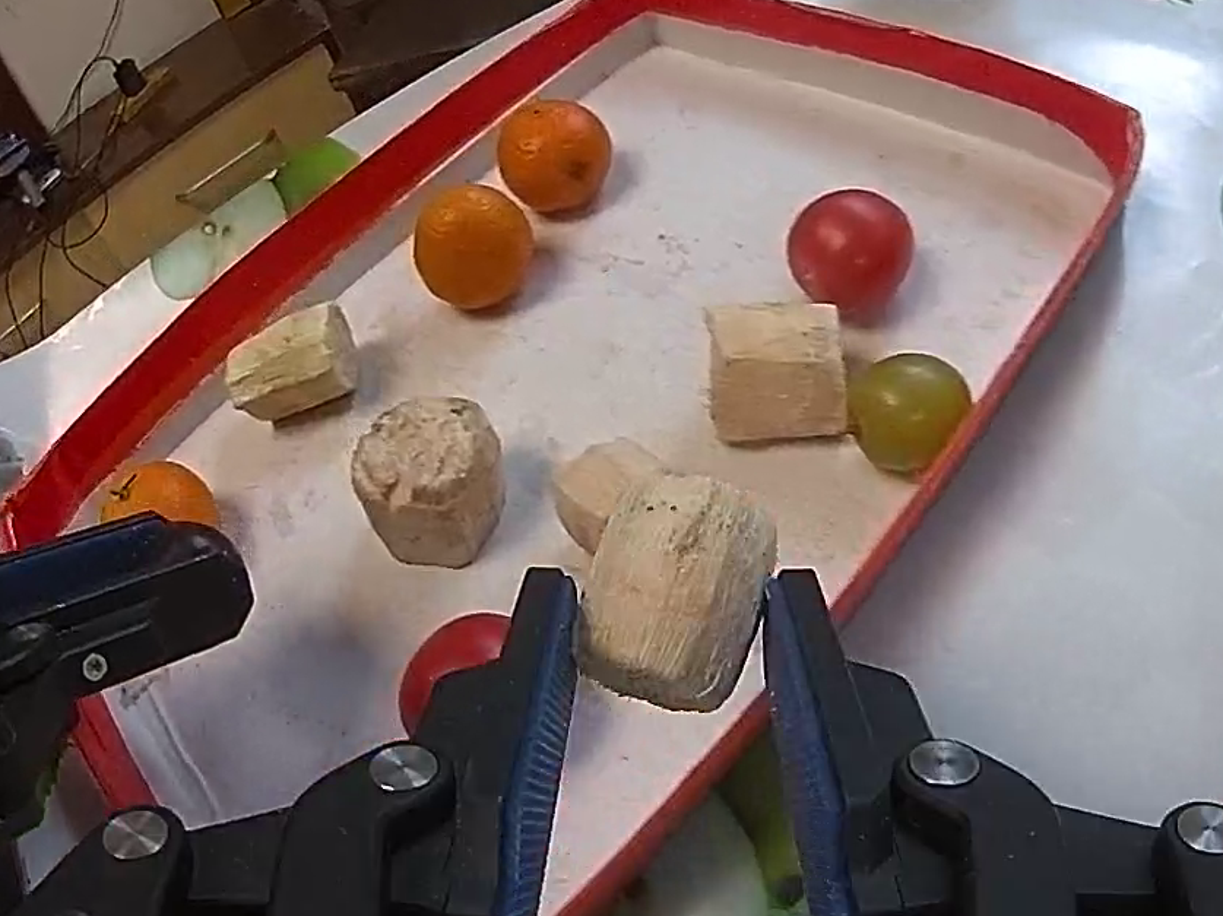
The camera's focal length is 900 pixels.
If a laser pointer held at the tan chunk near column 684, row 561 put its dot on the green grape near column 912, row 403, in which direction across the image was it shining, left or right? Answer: Right.
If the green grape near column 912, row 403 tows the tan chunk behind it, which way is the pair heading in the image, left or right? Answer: Right.
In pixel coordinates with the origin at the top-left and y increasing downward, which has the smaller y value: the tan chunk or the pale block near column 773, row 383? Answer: The pale block.
